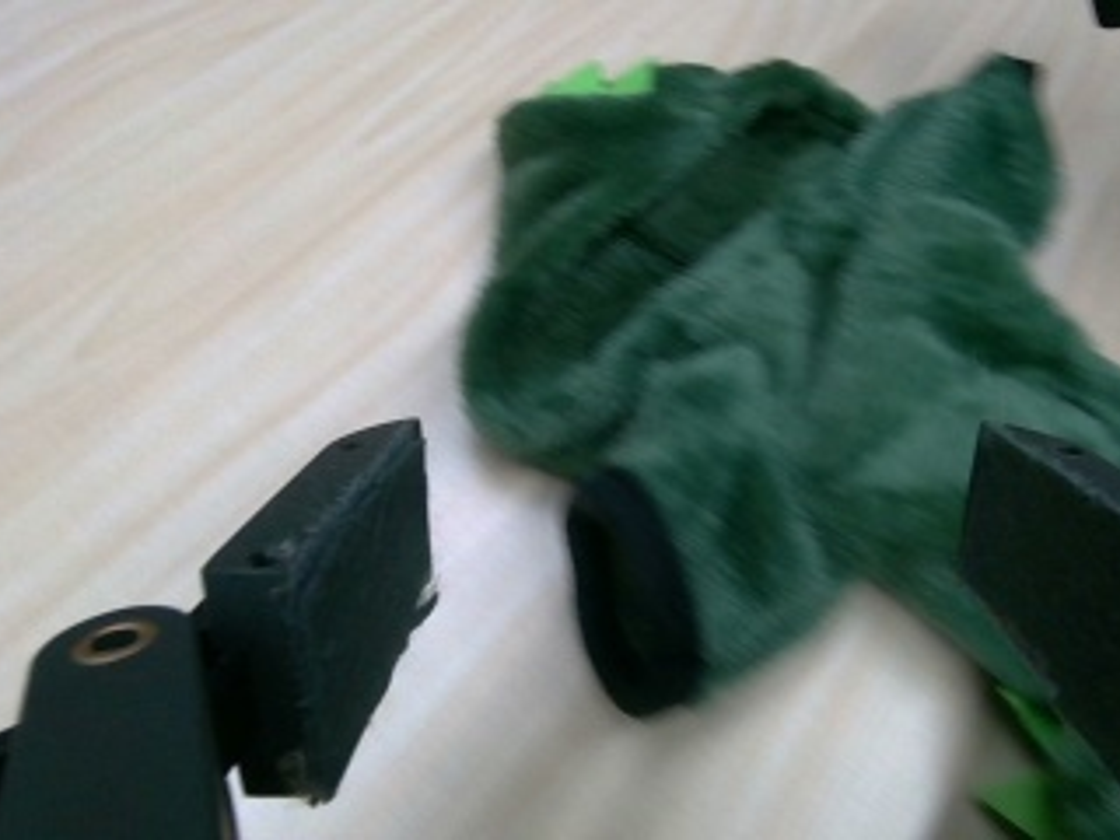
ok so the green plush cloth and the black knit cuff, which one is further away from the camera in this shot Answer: green plush cloth
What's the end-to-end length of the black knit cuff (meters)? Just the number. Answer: 0.049
